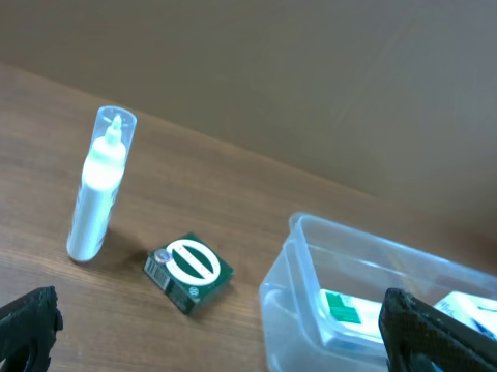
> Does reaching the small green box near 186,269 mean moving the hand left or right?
Left
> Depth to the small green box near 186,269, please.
31.1 centimeters
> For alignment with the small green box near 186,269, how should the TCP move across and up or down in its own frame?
Left by 3.1 centimeters, down by 13.3 centimeters
